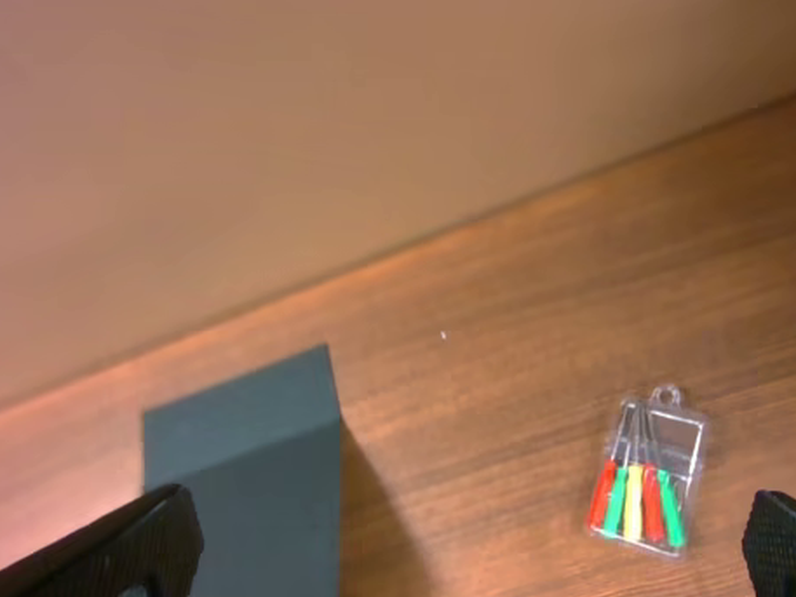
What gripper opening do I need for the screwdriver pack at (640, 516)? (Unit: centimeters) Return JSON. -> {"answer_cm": 6.9}
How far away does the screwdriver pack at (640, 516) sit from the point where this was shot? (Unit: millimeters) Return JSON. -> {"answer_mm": 416}
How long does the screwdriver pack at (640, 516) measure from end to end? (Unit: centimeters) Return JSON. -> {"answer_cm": 12.8}
